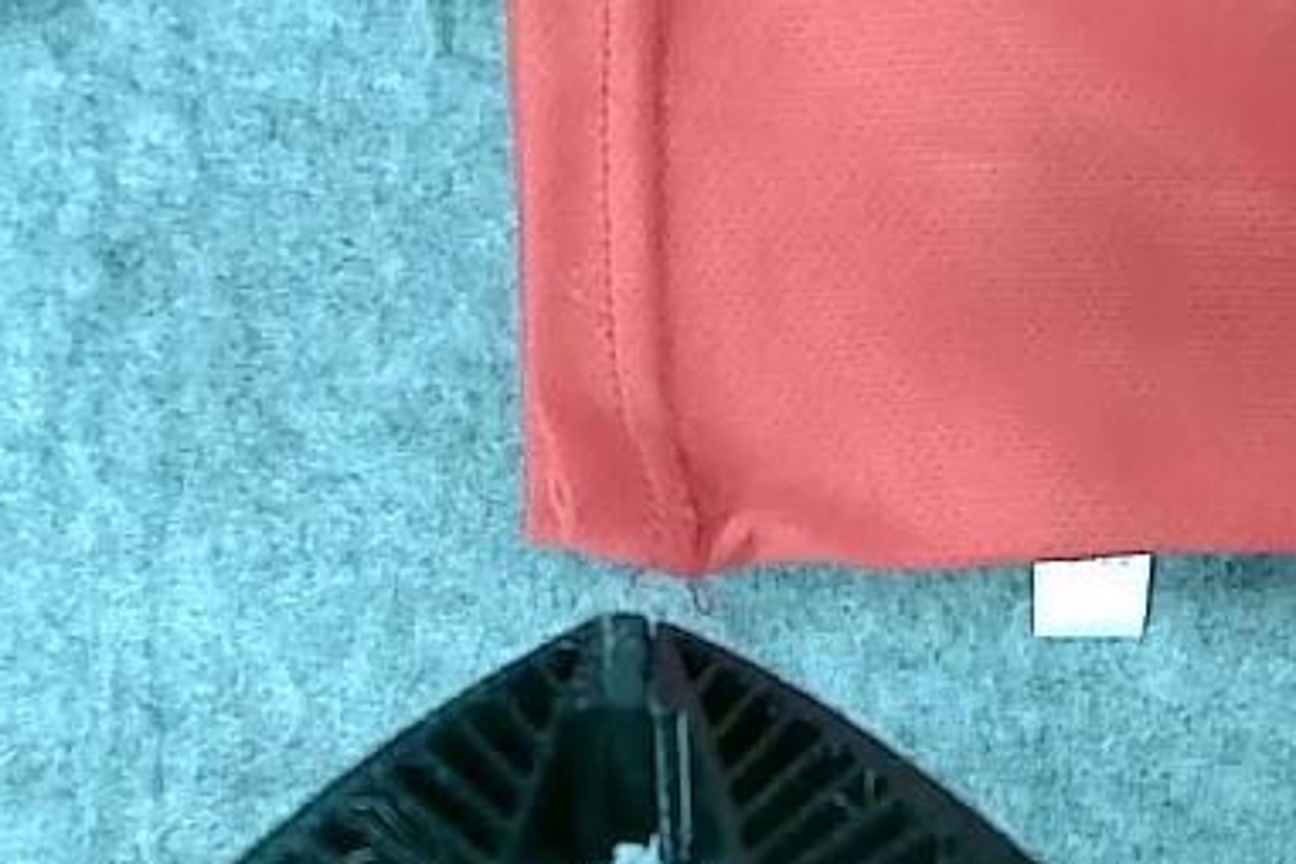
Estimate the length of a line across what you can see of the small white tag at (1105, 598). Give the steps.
True span ~ 1.5 cm
Edges: (1032, 598), (1148, 598)
Span in pixels = 1148 - 1032 = 116 px
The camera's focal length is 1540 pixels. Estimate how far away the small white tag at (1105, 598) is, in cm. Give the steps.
Distance from the camera = focal length * true span / span in pixels = 1540 * 1.5 / 116 = 19.9 cm
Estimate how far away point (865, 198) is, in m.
0.197
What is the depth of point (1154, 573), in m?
0.205
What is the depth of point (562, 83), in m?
0.195
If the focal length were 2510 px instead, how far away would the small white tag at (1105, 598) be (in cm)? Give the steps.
Distance from the camera = focal length * true span / span in pixels = 2510 * 1.5 / 116 = 32.5 cm
